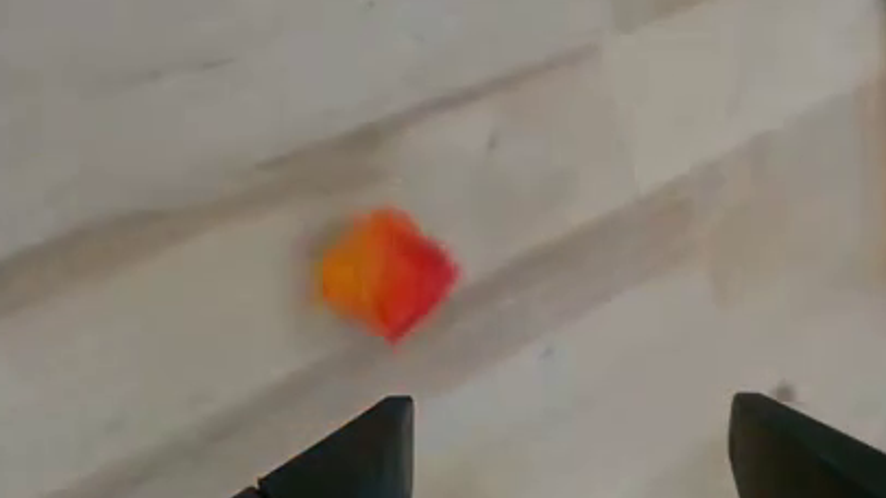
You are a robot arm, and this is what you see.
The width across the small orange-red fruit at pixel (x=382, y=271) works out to 1 inch.
